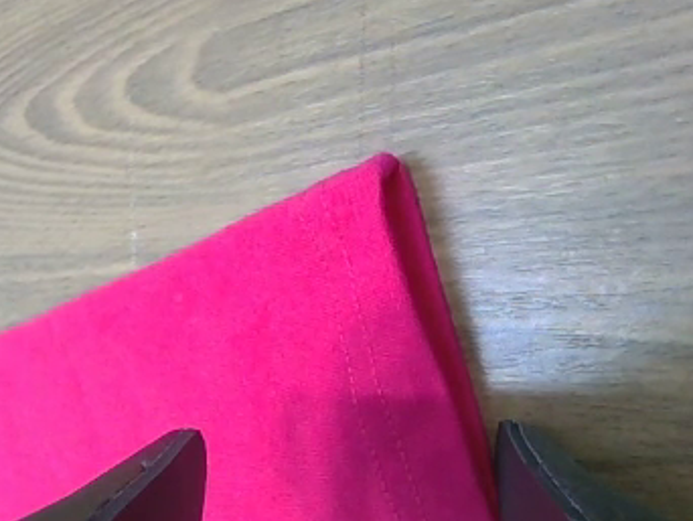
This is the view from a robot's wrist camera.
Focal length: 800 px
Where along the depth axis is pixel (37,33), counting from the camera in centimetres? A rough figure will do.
Somewhere near 23 cm.
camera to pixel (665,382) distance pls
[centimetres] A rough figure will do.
Estimated at 13 cm.
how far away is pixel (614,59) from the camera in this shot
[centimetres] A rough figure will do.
Pixel (614,59) sits about 14 cm away.
